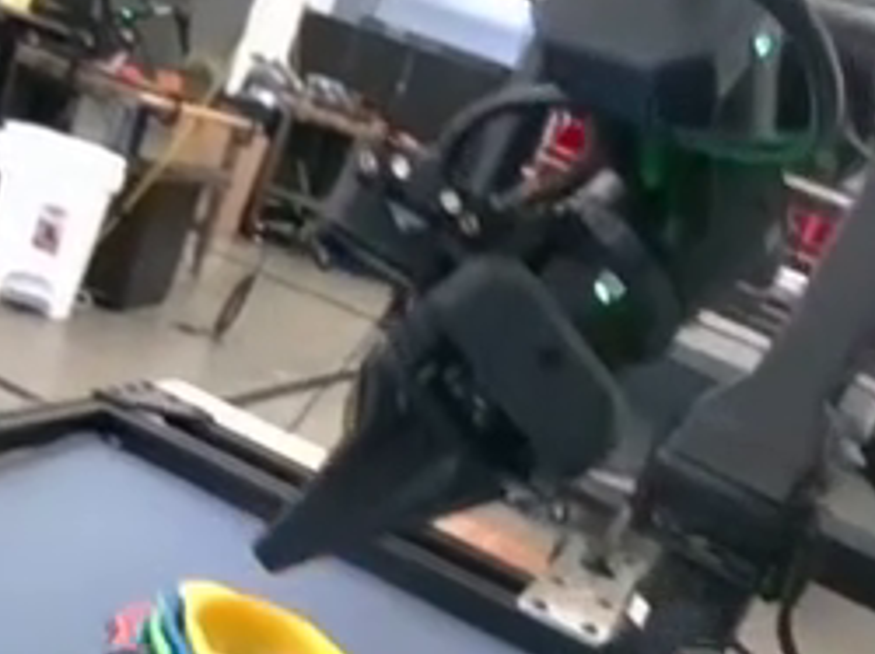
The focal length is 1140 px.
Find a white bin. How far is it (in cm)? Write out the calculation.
Position in the image: (61, 173)
Opposite edges: (14, 303), (65, 135)
Size in the image = sqrt((65 - 14)^2 + (303 - 135)^2) = 176 px
True size ≈ 61.6 cm
Depth = focal length * true size / size in the image = 1140 * 61.6 / 176 = 399.0 cm
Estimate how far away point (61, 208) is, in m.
3.945
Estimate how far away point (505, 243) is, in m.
0.360
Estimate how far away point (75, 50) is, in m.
4.435
